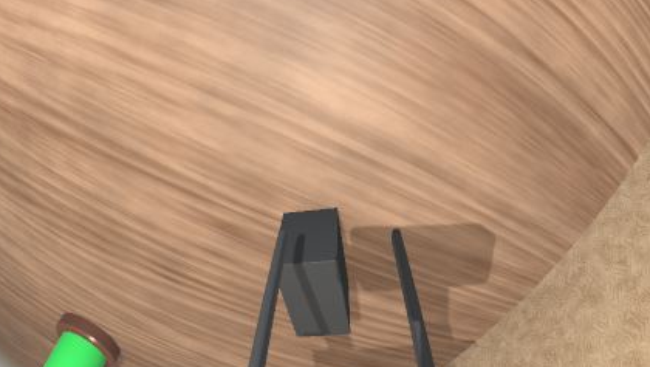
Q: Does the spot at pixel (584, 344) appear closer to the camera than the block at (314, 273) in this picture?
A: no
Q: i need the depth for the spot at pixel (610, 146)
Use cm. Number only.
A: 18.5
Q: Depth reading at the spot at pixel (8, 115) in cm? Number only.
A: 18.4
Q: camera to the spot at pixel (201, 254) distance pls
Use cm. Number only.
A: 23.9
Q: I need to know which is nearer the camera, the spot at pixel (571, 212) or the spot at pixel (635, 27).
A: spot at pixel (635, 27)
Q: depth from camera for the spot at pixel (579, 305)
Use cm. Number only.
A: 44.5
Q: Taking depth into account, what's the distance between the block at (314, 273) and the spot at pixel (635, 27) in cm? Number only.
A: 26.4
Q: how far the spot at pixel (610, 146) from the spot at pixel (201, 254)
Use cm. Number only.
A: 31.7
